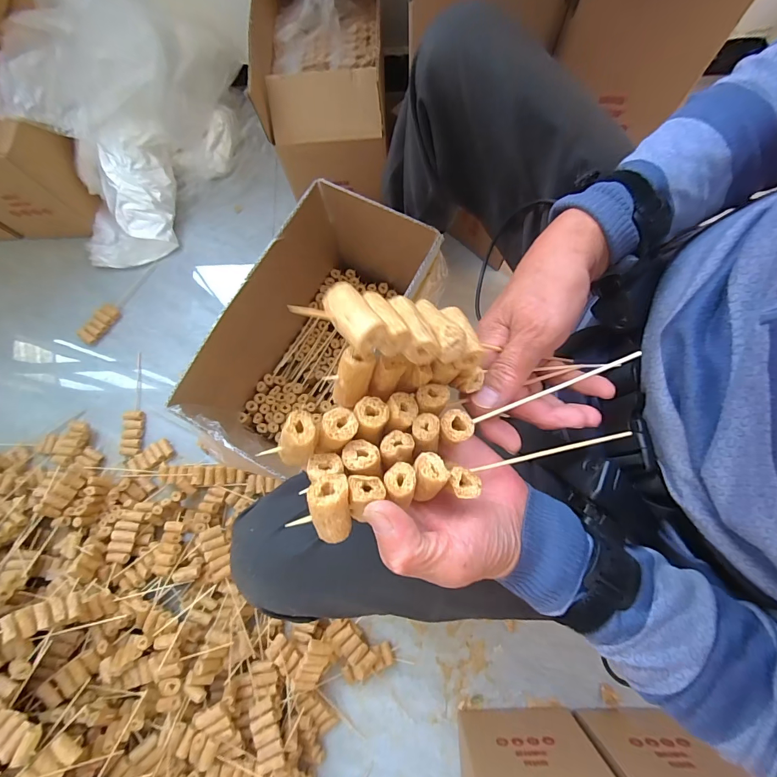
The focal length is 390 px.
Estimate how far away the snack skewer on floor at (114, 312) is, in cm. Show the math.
Opposite edges: (156, 262), (84, 343)
True span ≈ 24.1 cm
Span in pixels = √((156 − 84)² + (343 − 262)²) = 108 px
Depth = focal length × true span ÷ span in pixels = 390 × 24.1 ÷ 108 = 87.0 cm
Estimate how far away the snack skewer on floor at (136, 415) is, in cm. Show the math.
Opposite edges: (141, 353), (127, 459)
True span ≈ 22.1 cm
Span in pixels = √((141 − 127)² + (459 − 353)²) = 107 px
Depth = focal length × true span ÷ span in pixels = 390 × 22.1 ÷ 107 = 80.6 cm
